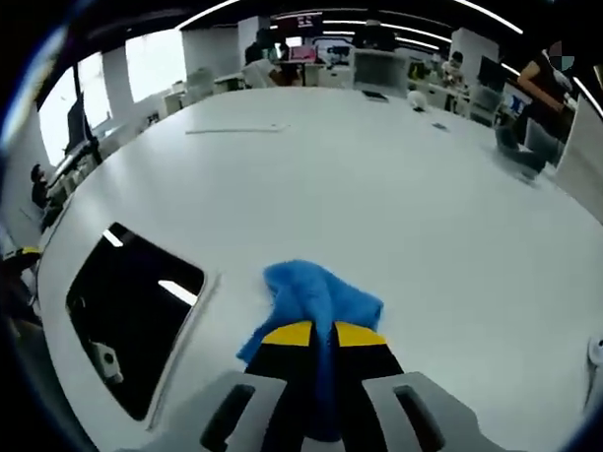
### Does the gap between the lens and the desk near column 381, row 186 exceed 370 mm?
No

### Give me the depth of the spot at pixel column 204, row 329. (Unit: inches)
5.2 in

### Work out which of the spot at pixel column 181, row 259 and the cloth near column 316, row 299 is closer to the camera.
The cloth near column 316, row 299

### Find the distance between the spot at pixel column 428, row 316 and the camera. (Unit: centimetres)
12.7 cm

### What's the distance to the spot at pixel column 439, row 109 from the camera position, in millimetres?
635 mm

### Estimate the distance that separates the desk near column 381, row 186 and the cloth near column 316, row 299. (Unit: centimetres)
17.8 cm

